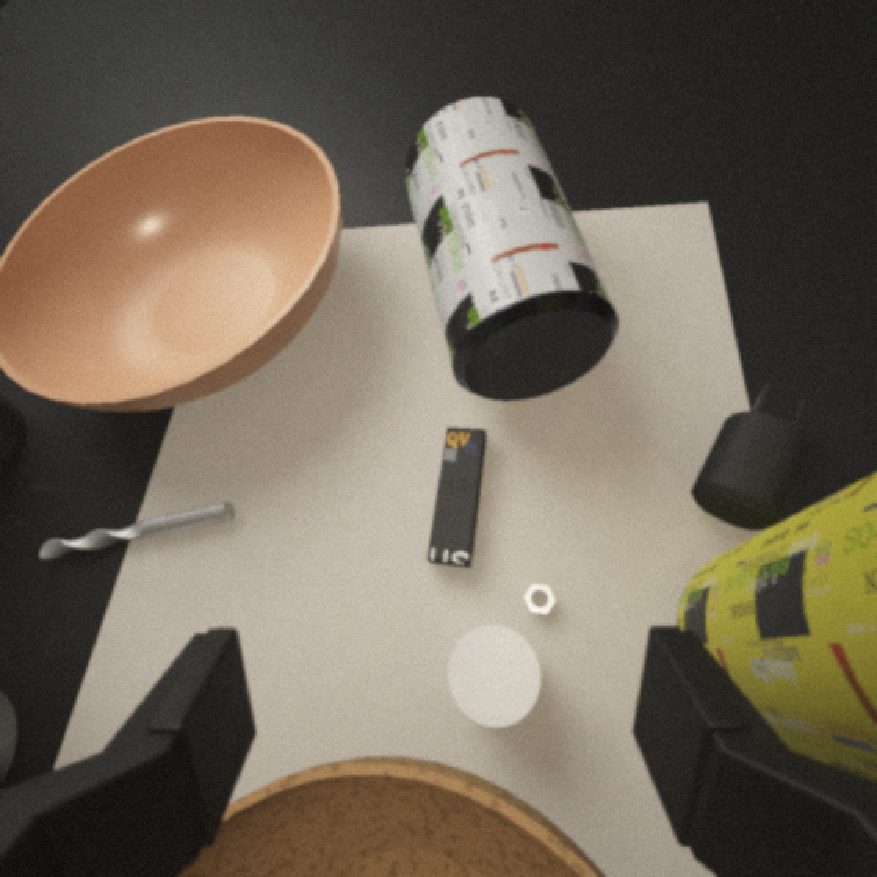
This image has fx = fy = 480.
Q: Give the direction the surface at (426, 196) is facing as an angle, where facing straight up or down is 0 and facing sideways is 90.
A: approximately 53 deg
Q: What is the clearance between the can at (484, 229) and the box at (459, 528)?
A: approximately 1.3 centimeters
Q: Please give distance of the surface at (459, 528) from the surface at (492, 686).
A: approximately 5.8 centimeters
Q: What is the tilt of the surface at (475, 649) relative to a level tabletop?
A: approximately 0 deg
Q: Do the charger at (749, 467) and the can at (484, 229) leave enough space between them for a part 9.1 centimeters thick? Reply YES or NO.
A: NO
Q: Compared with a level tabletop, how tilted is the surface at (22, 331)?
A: approximately 65 deg
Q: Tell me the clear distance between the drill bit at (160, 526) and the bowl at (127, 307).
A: approximately 4.6 centimeters
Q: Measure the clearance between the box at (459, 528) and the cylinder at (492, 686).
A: approximately 2.3 centimeters
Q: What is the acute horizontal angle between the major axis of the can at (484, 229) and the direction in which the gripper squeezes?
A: approximately 79 deg
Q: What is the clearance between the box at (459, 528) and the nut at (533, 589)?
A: approximately 2.3 centimeters
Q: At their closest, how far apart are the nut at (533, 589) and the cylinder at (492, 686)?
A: approximately 1.0 centimeters
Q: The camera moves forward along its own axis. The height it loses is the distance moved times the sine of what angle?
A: approximately 64 deg
